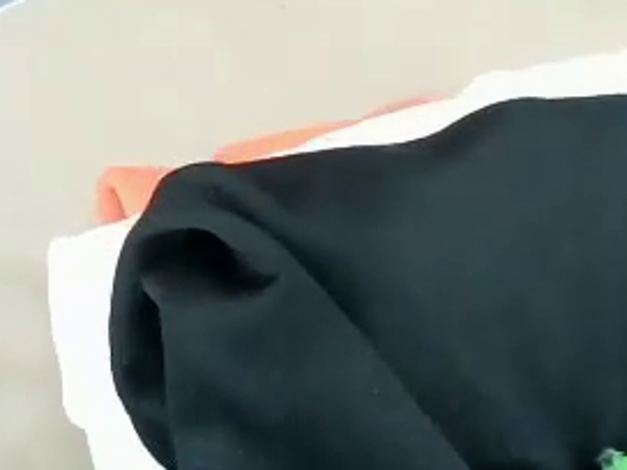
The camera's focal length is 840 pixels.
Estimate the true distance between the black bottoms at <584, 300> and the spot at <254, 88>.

approx. 22.7 cm

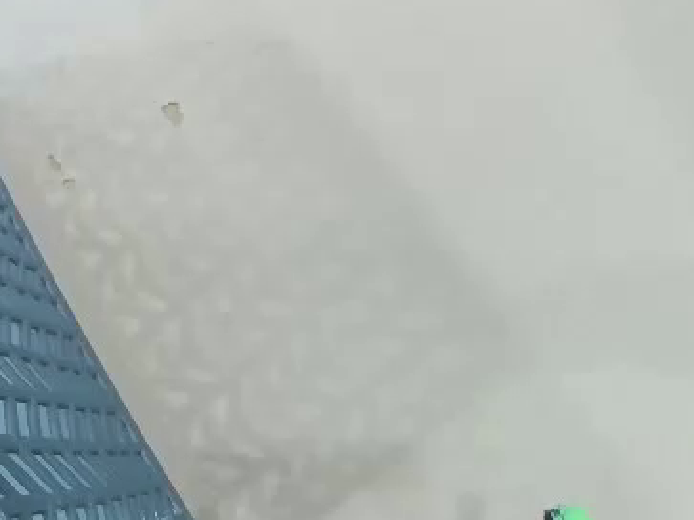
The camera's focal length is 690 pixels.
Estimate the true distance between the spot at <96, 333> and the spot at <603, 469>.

approx. 20.4 cm

